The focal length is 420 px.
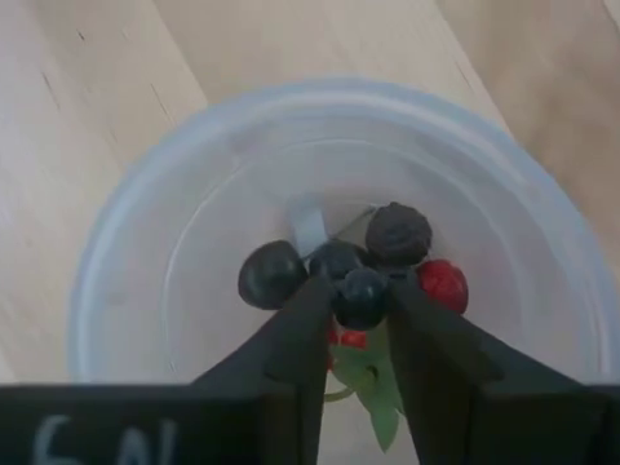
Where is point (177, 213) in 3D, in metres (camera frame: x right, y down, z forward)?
(-0.054, -0.008, 0.171)

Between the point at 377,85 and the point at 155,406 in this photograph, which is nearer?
the point at 155,406

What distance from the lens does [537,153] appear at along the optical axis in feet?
0.482

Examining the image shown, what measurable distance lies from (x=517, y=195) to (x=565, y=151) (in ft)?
0.076

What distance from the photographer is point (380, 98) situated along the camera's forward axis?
0.494 ft

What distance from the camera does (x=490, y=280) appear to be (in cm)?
15.3

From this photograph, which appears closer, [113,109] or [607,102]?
[607,102]

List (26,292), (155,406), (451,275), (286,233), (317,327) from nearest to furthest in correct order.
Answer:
(155,406) < (317,327) < (451,275) < (286,233) < (26,292)

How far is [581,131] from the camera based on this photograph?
0.472ft

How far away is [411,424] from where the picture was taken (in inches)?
3.40

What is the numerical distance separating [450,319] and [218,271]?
4.38 inches

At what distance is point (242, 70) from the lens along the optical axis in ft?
0.547

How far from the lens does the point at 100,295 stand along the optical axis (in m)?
0.178

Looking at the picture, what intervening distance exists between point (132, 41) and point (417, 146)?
125 mm

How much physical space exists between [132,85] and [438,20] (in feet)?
0.411

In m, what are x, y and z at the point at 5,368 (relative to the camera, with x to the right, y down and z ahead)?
(-0.137, 0.062, 0.192)

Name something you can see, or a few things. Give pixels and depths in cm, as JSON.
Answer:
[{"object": "dark berry", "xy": [361, 300], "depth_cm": 10.6}, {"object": "tupperware", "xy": [221, 220], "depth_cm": 16.8}]

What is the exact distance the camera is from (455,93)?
15.2 centimetres
